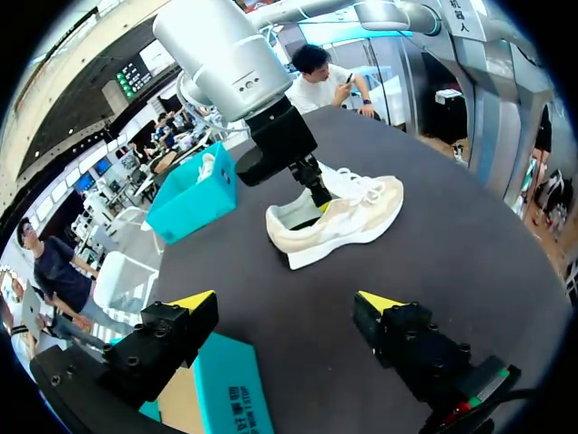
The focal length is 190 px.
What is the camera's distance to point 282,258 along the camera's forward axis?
39.5 cm

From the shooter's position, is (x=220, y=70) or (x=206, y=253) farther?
(x=206, y=253)

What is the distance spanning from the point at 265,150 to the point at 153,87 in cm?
704.0

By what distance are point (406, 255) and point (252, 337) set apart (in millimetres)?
311

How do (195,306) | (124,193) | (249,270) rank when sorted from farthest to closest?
(124,193) > (249,270) > (195,306)

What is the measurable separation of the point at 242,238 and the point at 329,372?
0.367 meters

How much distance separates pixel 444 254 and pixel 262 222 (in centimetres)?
42.5

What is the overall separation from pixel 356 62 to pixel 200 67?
390.4 cm

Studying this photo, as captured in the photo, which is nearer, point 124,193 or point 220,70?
point 220,70

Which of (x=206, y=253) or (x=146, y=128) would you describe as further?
(x=146, y=128)

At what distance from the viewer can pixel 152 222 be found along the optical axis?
1.724 feet

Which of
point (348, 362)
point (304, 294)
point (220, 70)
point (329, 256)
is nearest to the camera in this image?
point (220, 70)

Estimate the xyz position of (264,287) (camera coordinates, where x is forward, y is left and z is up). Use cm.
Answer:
(35.9, 4.8, -13.9)

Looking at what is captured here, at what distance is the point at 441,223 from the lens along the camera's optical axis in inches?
11.70

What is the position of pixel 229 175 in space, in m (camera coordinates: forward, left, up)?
(0.674, 0.216, 0.153)

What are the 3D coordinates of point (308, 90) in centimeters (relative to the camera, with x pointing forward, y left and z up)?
(111.0, -13.2, 86.2)

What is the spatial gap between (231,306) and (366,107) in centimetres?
141.1

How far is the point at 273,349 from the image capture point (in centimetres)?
26.5

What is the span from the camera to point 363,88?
112.9cm

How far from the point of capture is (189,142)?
202.3 cm

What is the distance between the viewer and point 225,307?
35.4cm

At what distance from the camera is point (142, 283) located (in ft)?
5.882

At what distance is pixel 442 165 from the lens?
39.1cm
